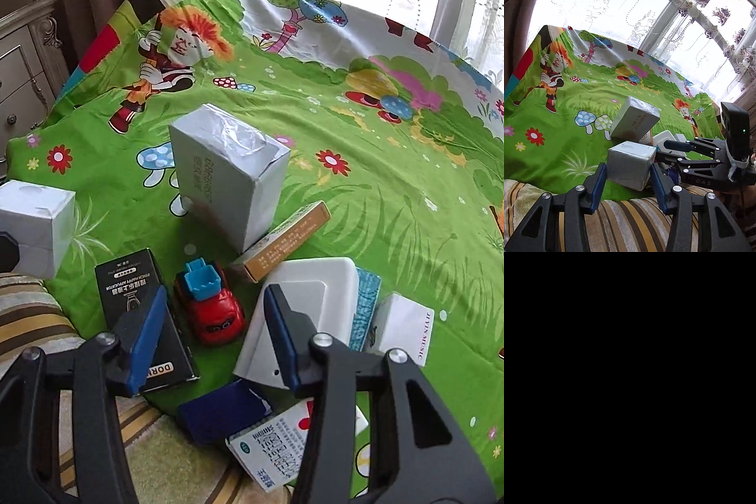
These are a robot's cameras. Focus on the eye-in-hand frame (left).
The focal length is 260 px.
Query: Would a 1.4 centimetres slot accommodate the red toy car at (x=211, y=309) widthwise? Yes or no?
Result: No.
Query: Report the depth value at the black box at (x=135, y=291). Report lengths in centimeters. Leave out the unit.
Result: 14.3
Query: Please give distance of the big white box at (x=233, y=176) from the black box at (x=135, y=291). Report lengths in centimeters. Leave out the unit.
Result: 8.5
